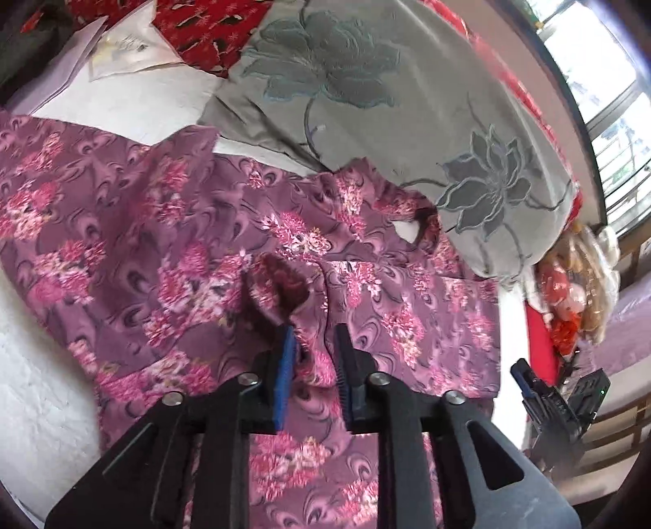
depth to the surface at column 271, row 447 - 12 centimetres.
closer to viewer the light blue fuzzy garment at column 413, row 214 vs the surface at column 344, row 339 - Can't see any light blue fuzzy garment.
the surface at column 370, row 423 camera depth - 7 centimetres.
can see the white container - No.
